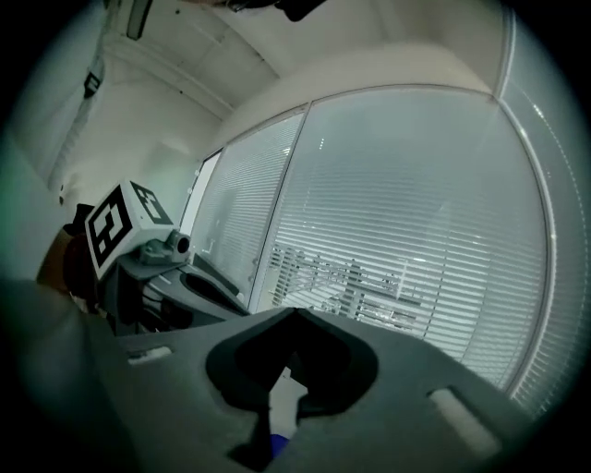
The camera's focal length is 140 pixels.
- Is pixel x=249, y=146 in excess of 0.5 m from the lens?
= yes
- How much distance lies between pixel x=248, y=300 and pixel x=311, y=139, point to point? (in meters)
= 0.917
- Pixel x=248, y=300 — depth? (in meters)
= 0.640
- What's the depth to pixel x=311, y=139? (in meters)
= 0.678
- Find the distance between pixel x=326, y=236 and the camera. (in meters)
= 0.509
